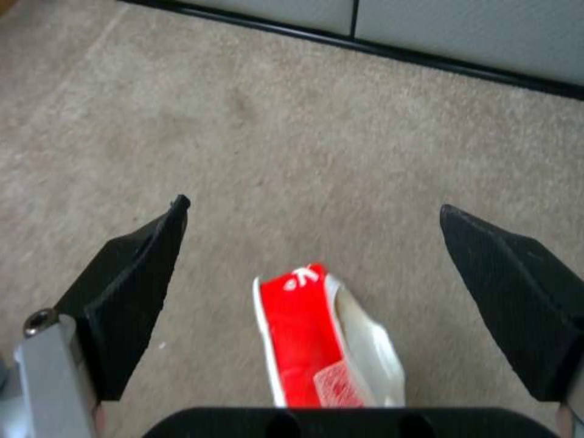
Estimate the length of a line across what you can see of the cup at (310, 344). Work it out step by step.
Real span ≈ 8.8 cm
Edge pixels: (265, 354), (385, 329)
Apparent span = √((385 - 265)² + (354 - 329)²) = 123 px
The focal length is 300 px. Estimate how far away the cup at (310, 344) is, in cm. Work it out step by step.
Depth = focal length · real span / apparent span = 300 · 8.8 / 123 = 21.5 cm
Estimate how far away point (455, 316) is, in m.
0.24
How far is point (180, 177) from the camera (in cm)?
31.1
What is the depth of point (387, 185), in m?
0.29
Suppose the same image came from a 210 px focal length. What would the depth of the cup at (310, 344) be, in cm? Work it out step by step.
Depth = focal length · real span / apparent span = 210 · 8.8 / 123 = 15.0 cm
